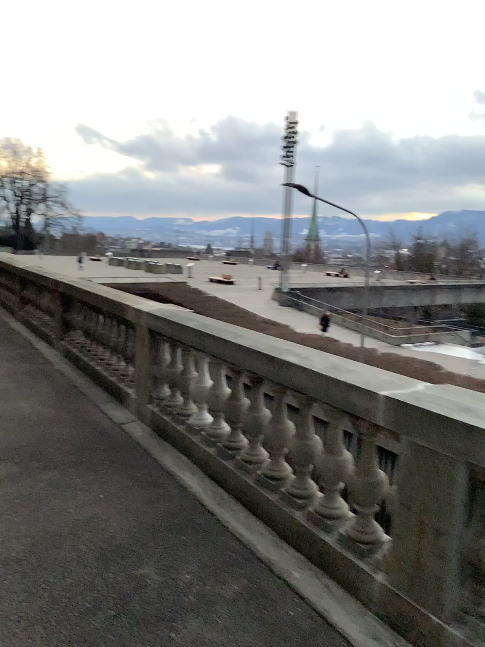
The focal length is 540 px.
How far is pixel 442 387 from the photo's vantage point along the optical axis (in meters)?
2.46

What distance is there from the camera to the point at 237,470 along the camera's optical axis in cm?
367

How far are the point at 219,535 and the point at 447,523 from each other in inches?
56.2

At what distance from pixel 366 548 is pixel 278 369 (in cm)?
106

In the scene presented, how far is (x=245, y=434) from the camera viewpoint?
3713 mm

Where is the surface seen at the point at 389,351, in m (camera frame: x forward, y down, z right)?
(3.04, 0.20, 0.83)

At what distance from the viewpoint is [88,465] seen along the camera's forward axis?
3.94 meters

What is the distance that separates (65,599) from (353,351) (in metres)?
1.91

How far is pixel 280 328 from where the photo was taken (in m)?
3.55

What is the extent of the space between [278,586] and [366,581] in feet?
1.46

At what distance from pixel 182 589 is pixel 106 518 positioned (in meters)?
0.80

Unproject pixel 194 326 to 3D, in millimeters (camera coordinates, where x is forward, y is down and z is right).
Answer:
(4086, 73, -357)

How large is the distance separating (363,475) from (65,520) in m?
1.76

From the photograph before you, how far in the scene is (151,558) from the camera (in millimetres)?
2846

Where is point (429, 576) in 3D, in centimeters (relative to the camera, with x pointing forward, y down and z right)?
(225, 109, 79)

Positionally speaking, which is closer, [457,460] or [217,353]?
[457,460]

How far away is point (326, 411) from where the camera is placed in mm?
2912

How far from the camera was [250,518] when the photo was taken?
333 centimetres

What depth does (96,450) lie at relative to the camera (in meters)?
4.23
